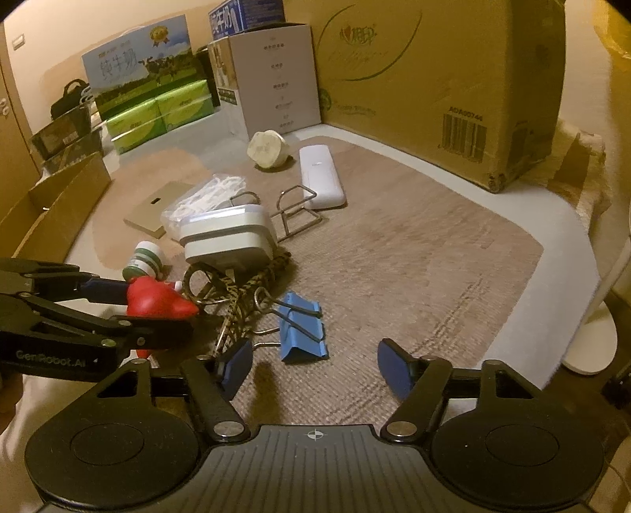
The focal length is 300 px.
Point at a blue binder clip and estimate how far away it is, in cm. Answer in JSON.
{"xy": [301, 326], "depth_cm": 17.3}
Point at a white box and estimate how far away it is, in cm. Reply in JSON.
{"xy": [264, 70], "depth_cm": 35.3}
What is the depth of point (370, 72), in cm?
31.2
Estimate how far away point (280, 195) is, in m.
0.301
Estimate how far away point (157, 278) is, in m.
0.228
